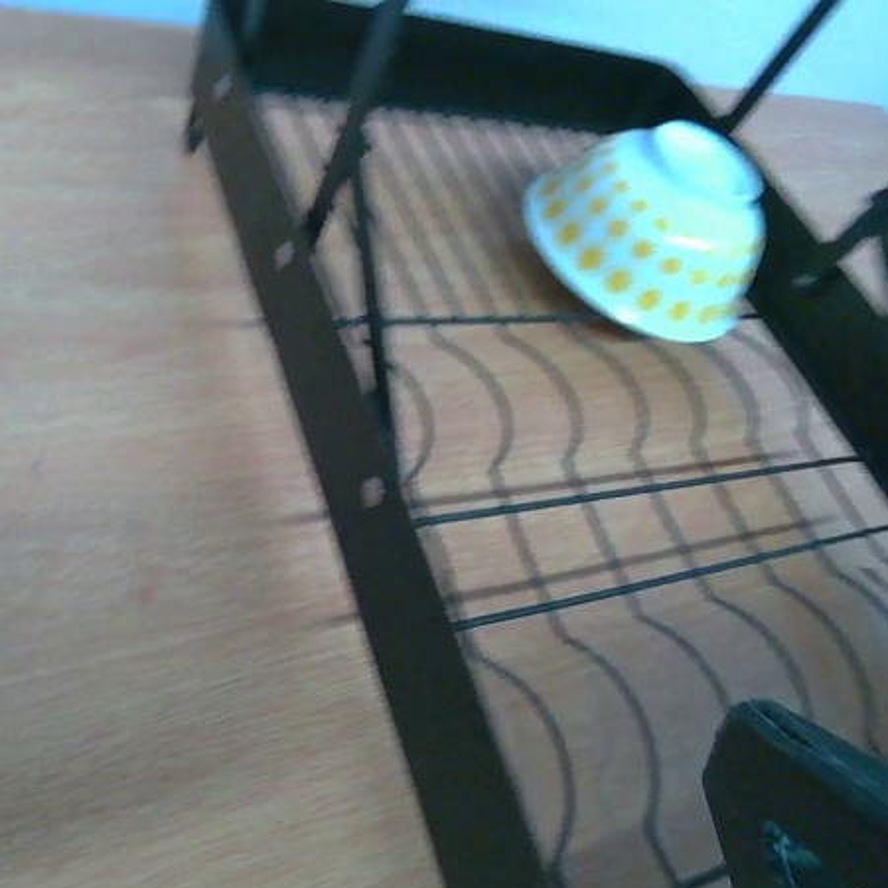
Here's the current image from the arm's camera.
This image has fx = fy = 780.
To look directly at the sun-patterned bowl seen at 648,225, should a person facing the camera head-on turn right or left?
left
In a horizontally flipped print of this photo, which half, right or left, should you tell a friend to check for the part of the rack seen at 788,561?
left
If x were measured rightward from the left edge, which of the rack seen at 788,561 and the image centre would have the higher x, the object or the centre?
the object
